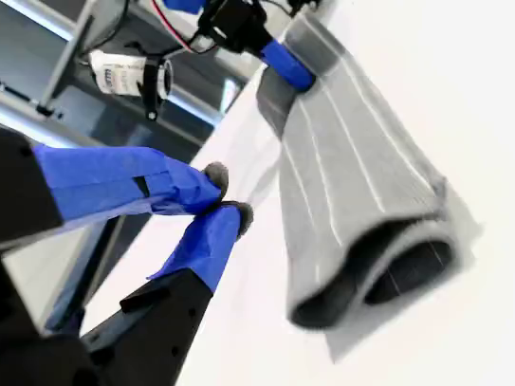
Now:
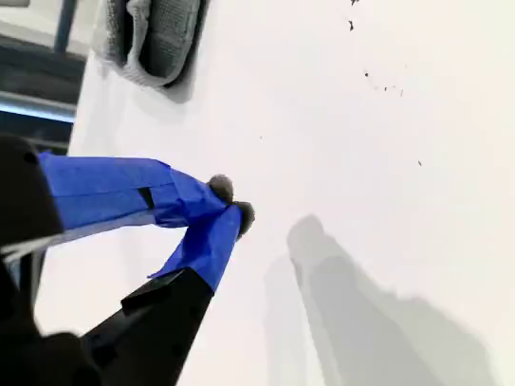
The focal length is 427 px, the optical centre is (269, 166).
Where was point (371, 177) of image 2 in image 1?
out of view
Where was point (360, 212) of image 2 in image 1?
out of view
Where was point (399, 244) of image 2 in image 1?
out of view
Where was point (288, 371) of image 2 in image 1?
out of view
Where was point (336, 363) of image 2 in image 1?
out of view
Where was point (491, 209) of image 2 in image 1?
out of view
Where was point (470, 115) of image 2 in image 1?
out of view
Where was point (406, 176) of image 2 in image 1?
out of view
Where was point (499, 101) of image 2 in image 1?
out of view
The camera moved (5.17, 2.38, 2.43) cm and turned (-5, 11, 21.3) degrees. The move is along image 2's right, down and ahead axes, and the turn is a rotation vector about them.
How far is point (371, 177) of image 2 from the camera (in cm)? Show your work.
Match in image 1: out of view, so can't triangulate
Estimated depth ~ 12.1 cm
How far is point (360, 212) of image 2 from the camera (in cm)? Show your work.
Match in image 1: out of view, so can't triangulate
Estimated depth ~ 12.2 cm
